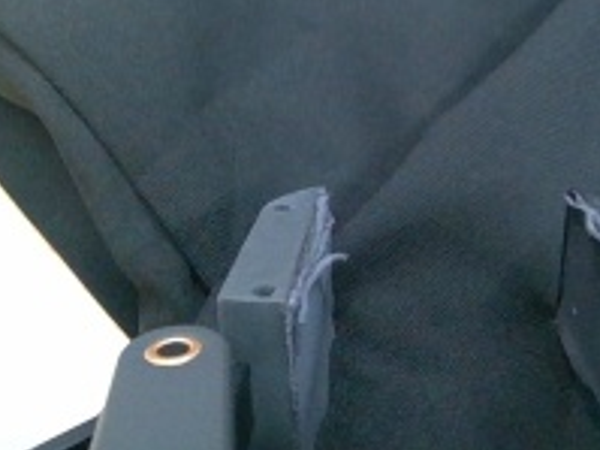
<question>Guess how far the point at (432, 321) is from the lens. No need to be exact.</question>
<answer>Around 12 cm.</answer>
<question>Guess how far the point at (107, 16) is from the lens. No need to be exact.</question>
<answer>Around 13 cm.</answer>
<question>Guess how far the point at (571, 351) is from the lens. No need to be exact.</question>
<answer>Around 10 cm.</answer>
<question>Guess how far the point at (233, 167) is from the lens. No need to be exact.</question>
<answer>Around 13 cm.</answer>
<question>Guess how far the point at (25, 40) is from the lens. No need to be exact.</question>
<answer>Around 12 cm.</answer>
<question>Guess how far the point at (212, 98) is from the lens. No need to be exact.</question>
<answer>Around 14 cm.</answer>
